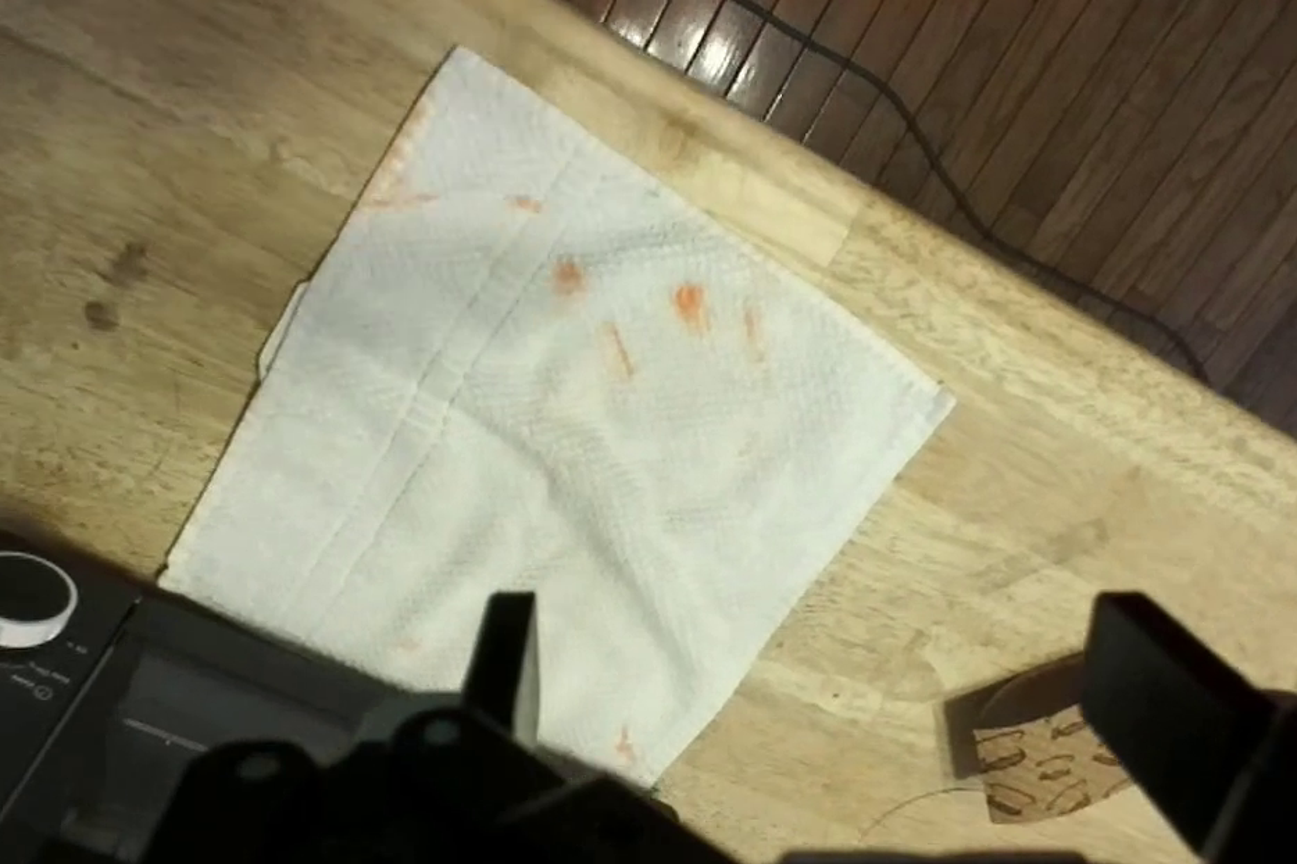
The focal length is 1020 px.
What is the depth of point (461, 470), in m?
0.474
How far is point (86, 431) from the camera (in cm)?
45.6
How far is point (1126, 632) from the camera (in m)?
0.147
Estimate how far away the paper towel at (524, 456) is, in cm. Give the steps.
Actual size ≈ 27.9 cm
Opposite edges: (293, 302), (776, 625)
Apparent size = √((776 − 293)² + (625 − 302)²) = 581 px
Distance = focal length × actual size / apparent size = 1020 × 27.9 / 581 = 49.0 cm
